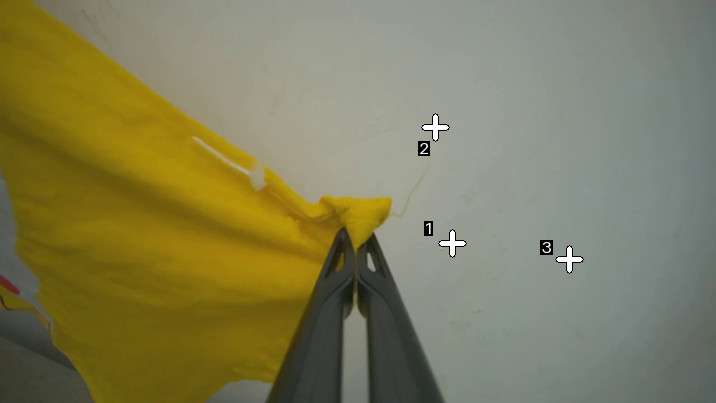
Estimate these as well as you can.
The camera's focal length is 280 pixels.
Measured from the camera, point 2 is 0.229 meters away.
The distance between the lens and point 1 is 0.256 meters.
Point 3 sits 0.256 meters from the camera.
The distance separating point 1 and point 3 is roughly 0.114 meters.
